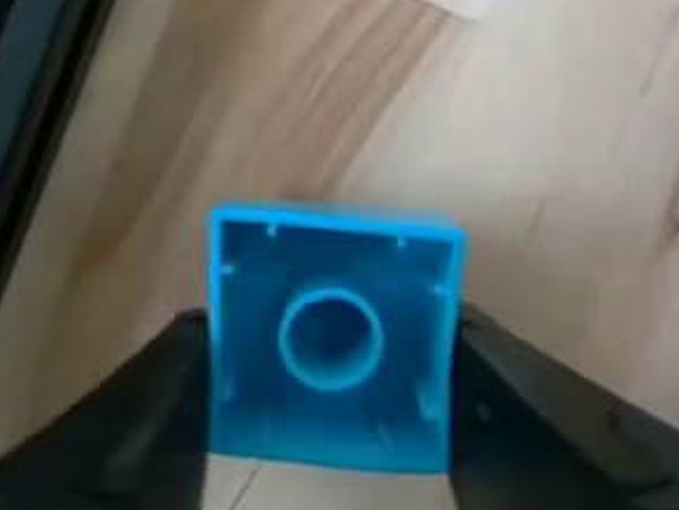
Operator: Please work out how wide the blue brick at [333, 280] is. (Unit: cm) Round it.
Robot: Approximately 3cm.
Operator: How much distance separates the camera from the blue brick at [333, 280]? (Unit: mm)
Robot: Approximately 100mm.
